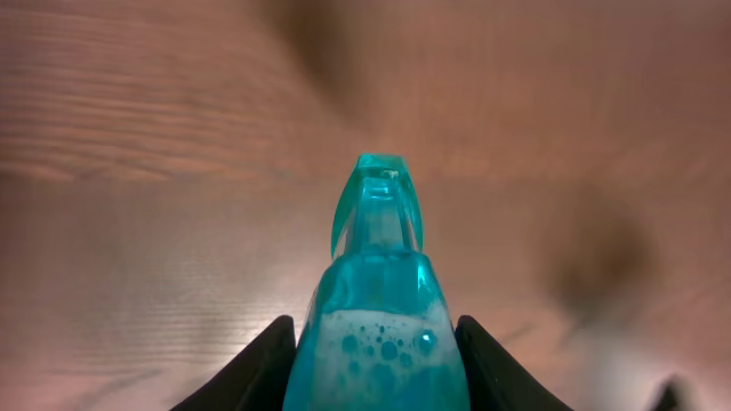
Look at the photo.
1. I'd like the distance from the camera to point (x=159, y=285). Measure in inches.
~13.7 in.
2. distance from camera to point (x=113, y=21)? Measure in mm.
~329 mm.
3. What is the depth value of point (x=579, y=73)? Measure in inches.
~18.2 in.
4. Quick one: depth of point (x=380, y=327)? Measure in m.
~0.078 m.
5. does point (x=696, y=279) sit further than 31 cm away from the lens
Yes.
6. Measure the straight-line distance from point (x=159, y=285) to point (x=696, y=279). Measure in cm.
~69.7 cm.
